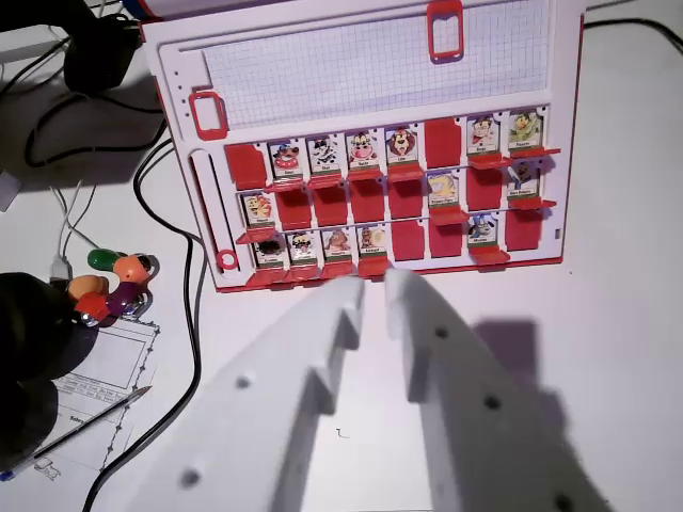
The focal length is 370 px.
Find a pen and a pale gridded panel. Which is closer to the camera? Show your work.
Pen: at (90, 421), depth ≈ 31.8 cm
Pale gridded panel: at (362, 60), depth ≈ 27.0 cm
Compare the depths: 27.0 < 31.8
Closer to the camera: pale gridded panel
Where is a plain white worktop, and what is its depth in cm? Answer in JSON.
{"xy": [630, 320], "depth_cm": 29.7}
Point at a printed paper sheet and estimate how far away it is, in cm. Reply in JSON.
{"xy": [101, 369], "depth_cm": 33.5}
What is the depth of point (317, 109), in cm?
28.4
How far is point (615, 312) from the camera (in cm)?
30.1
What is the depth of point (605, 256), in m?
0.32
